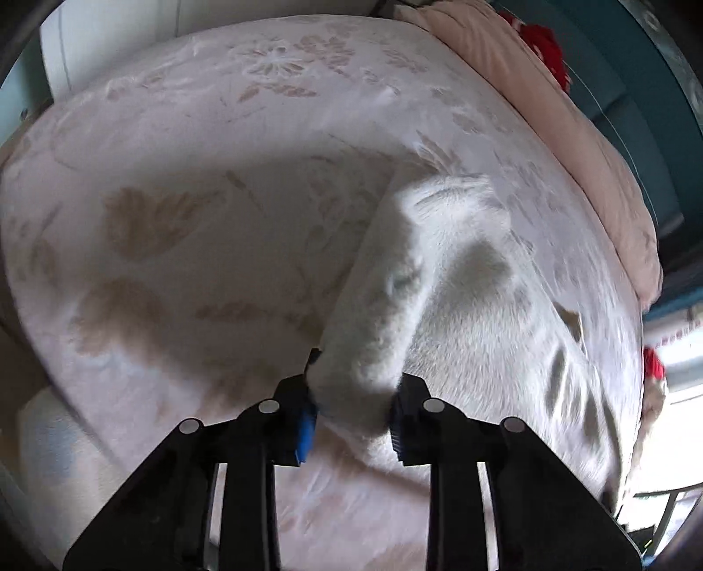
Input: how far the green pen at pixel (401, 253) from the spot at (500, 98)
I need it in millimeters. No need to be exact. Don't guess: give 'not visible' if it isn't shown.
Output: not visible
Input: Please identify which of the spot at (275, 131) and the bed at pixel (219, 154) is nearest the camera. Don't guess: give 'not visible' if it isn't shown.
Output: bed at pixel (219, 154)
